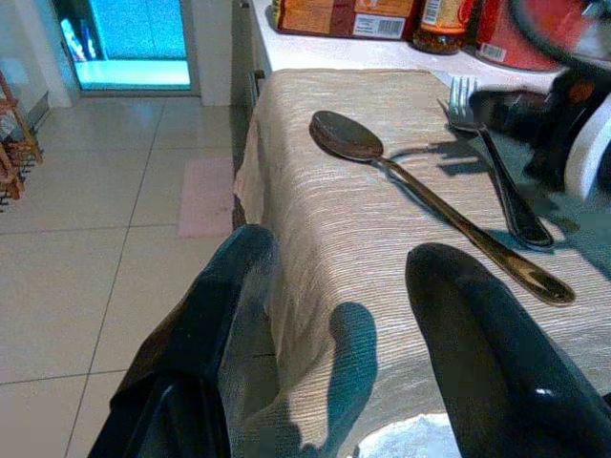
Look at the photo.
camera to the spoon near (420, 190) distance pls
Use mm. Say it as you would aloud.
two hundred thirty-three millimetres
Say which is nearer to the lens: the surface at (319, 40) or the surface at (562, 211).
the surface at (562, 211)
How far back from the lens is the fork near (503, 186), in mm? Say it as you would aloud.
two hundred forty-three millimetres
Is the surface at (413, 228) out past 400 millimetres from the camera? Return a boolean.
false
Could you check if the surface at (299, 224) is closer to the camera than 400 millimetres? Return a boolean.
true
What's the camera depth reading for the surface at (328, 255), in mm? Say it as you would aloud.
one hundred ninety-two millimetres
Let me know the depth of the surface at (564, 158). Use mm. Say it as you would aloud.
one hundred ninety-one millimetres
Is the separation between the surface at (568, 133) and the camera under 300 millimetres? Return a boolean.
true
